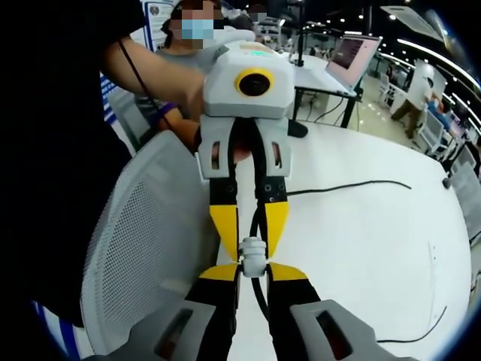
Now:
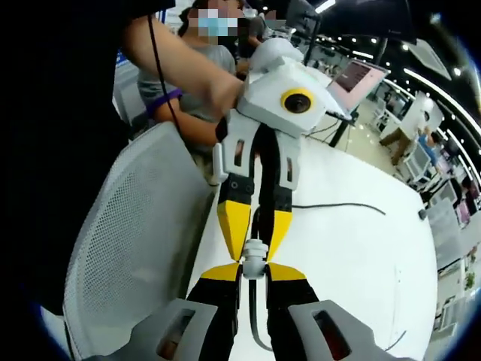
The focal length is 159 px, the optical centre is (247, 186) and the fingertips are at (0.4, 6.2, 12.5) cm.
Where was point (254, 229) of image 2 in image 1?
[255, 224]
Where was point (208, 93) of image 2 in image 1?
[185, 100]
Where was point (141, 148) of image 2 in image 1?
[144, 160]
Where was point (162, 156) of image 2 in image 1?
[167, 164]
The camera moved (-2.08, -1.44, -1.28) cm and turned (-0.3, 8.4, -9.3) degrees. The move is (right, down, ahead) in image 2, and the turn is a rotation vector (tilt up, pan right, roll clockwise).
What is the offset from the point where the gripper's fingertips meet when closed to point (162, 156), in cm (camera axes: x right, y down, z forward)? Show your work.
Same point in image 1: (167, 164)
Lens distortion: too large to triangulate
Depth ≈ 24.4 cm
Right of the camera ≈ -14.6 cm
Down from the camera ≈ -5.2 cm
Offset = (right, down, depth) - fingertips = (-14.6, -5.2, 24.4) - (0.4, 6.2, 12.5) = (-15.0, -11.4, 11.9) cm
Between the fingers? no
